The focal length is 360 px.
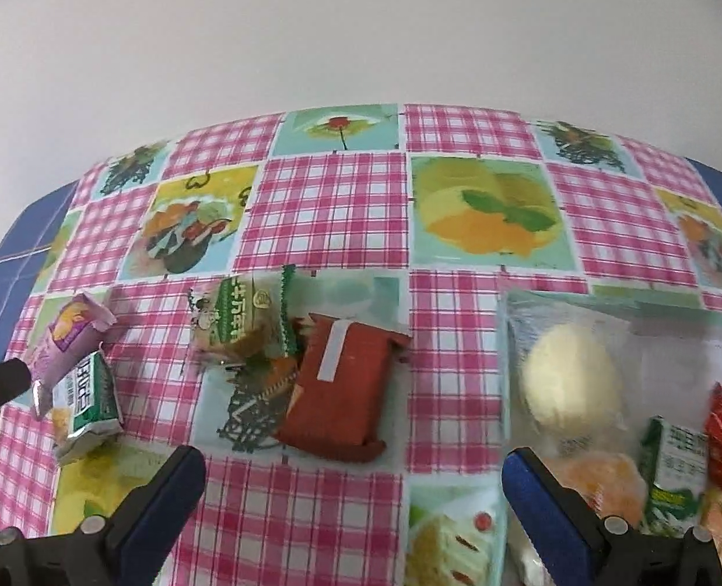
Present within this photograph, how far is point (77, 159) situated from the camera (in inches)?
15.44

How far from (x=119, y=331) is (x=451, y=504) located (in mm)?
255

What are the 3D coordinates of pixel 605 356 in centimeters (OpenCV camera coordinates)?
(11.7, 2.6, 14.1)

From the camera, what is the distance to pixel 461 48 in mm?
282

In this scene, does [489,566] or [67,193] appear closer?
[489,566]

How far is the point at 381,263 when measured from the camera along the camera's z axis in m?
0.230

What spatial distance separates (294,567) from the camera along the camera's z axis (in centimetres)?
13.3

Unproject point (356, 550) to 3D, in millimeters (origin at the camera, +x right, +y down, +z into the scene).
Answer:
(-1, 119, 137)

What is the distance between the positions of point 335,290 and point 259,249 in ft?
0.225

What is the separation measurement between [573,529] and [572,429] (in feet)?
0.258

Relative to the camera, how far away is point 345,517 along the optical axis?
14.7 cm

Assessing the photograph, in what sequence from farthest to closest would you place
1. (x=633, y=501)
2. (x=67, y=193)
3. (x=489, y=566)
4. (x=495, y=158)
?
(x=67, y=193), (x=495, y=158), (x=489, y=566), (x=633, y=501)

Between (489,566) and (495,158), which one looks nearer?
(489,566)

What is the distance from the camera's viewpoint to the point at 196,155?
0.326 metres

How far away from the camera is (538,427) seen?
0.441ft

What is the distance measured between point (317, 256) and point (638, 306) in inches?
8.17

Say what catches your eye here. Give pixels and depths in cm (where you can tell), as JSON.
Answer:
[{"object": "green cookie packet", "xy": [242, 320], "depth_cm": 19.5}, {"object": "clear plastic tray", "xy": [694, 352]}, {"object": "pale round bun", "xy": [572, 382], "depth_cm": 13.4}, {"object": "red-brown packet", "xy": [342, 388], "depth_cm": 15.9}]

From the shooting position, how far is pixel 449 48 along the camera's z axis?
283mm
